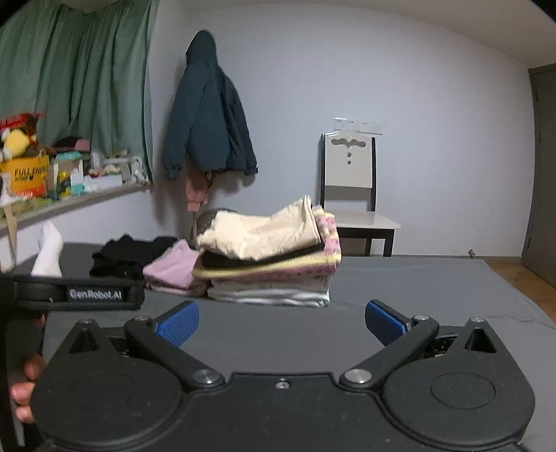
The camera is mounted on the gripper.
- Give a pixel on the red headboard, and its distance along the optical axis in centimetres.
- No red headboard in view
- Give a pixel on the chair, and its distance along the optical axis in centimetres.
- (349, 174), 154 cm
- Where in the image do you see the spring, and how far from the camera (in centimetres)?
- Not visible
